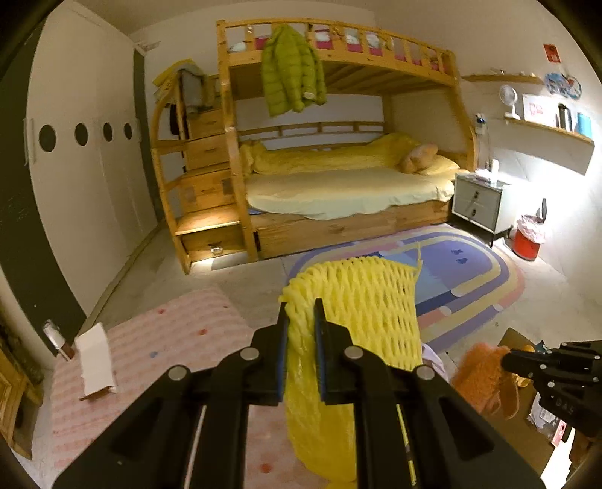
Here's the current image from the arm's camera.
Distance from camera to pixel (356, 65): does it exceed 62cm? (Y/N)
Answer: Y
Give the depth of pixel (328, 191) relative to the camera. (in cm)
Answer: About 132.8cm
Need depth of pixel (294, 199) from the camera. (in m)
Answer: About 1.256m
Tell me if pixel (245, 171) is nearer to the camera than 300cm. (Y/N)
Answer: Y
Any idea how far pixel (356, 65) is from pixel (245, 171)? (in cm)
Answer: About 128.5cm
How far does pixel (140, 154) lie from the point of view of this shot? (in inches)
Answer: About 70.2in
